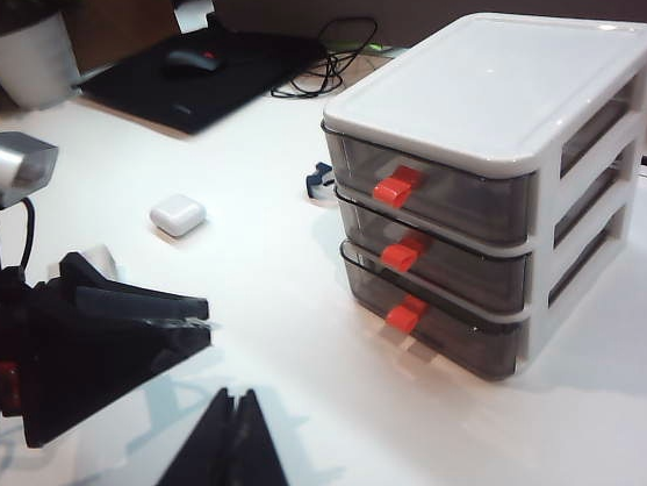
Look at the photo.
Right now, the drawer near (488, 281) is 0.227 meters from the gripper tips.
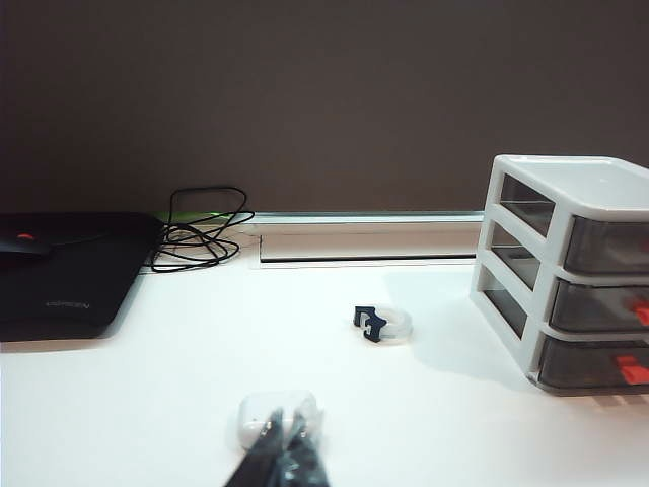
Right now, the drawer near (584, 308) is 0.331 meters from the gripper tips.
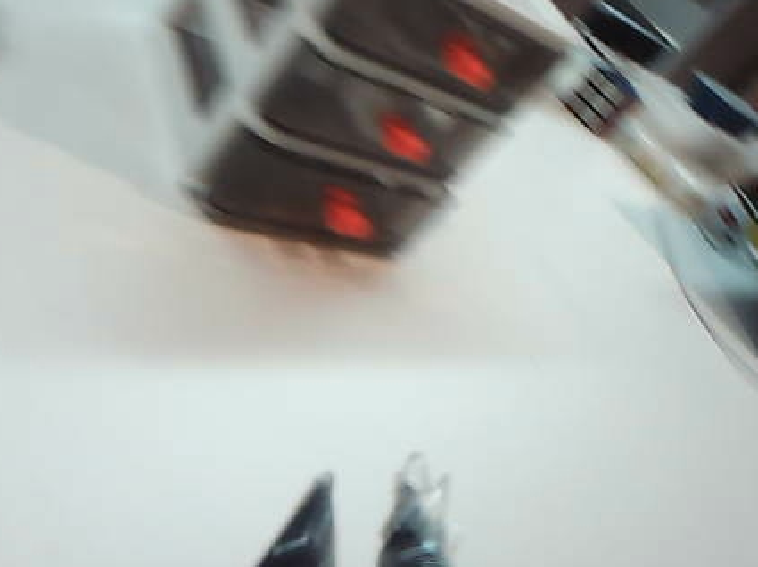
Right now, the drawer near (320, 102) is 0.289 meters from the gripper tips.
